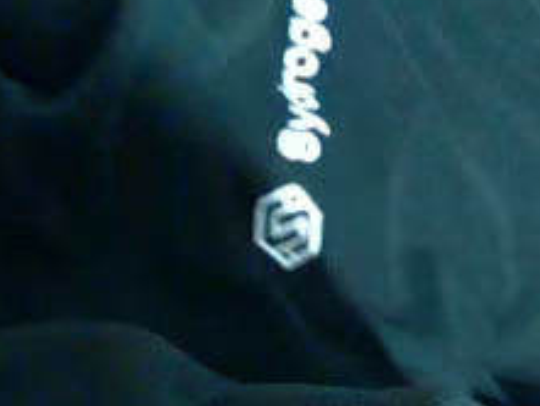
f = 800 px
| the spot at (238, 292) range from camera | 20.9 cm |
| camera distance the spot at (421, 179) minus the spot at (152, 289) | 7.1 cm |
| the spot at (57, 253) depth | 18.5 cm |
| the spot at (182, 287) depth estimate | 20.3 cm |
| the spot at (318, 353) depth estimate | 21.7 cm |
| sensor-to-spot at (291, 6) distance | 24.0 cm |
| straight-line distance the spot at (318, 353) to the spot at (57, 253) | 7.4 cm |
